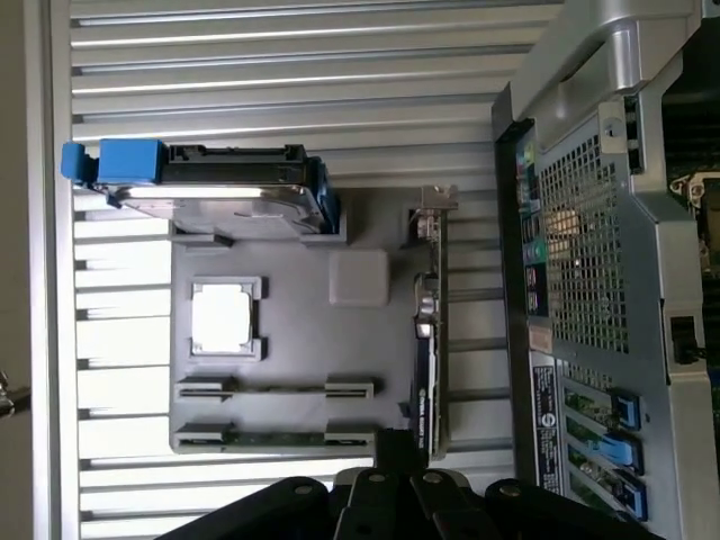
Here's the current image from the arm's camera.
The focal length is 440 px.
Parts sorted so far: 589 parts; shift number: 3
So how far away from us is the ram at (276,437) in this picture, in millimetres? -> 336 mm
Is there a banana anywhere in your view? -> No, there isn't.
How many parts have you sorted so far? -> 589 parts
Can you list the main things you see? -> I see a hard drive with blue plastic parts, a square processor chip, a grey parts holder, an expansion card, a metal computer case, a slatted metal surface and my black gripper.
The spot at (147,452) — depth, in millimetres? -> 350 mm
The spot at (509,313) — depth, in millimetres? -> 338 mm
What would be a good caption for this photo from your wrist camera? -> Computer parts sit in a grey holder on a slatted metal surface, next to an open computer case.
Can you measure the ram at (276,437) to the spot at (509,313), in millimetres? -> 201 mm
